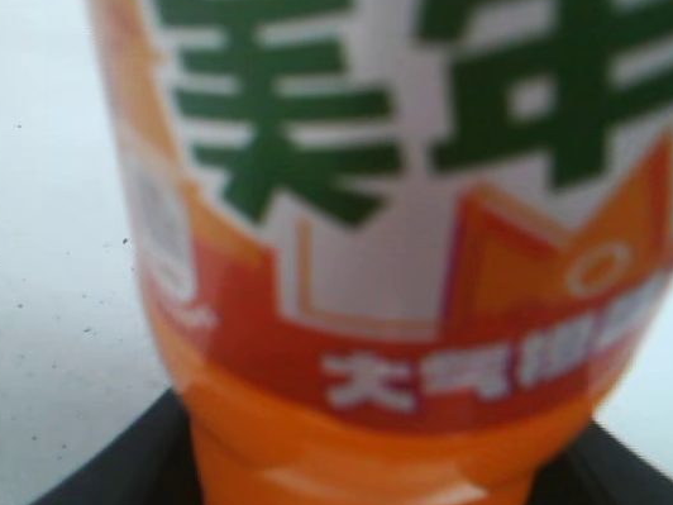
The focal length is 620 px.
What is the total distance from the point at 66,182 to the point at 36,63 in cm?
5.5

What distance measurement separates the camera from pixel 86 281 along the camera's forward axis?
0.684ft

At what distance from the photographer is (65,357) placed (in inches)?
7.58

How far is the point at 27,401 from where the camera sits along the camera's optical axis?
18.5 cm

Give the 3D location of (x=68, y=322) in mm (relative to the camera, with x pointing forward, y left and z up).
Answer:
(200, 84, -22)

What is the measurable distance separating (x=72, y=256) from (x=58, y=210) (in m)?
0.021

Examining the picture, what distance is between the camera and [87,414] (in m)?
0.182

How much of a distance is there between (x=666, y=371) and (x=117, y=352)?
0.175 metres

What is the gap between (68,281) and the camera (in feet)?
0.683

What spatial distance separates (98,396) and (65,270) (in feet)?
0.160

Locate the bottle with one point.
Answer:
(421, 324)

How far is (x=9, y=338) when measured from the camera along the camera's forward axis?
0.643ft

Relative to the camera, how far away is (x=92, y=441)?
0.586 ft

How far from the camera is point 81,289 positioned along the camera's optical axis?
0.207 meters

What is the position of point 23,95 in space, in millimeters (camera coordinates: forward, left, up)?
(241, 121, 61)
